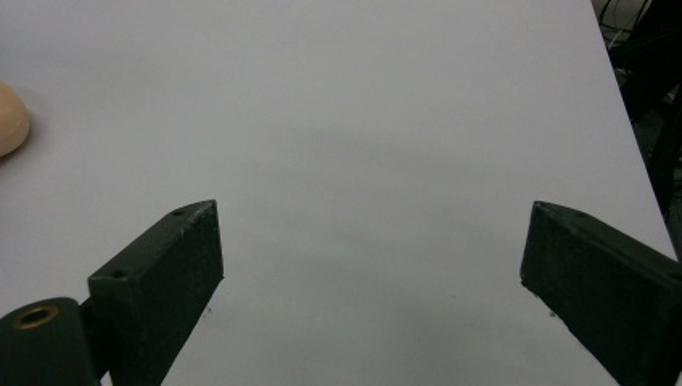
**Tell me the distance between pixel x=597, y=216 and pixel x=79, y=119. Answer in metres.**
0.248 m

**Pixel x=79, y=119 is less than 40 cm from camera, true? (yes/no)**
Yes

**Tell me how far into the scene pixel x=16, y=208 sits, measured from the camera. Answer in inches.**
5.5 in

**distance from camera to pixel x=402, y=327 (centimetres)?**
12.3 cm

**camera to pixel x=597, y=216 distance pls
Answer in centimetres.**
15.7 cm

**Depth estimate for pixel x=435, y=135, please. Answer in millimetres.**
179 mm

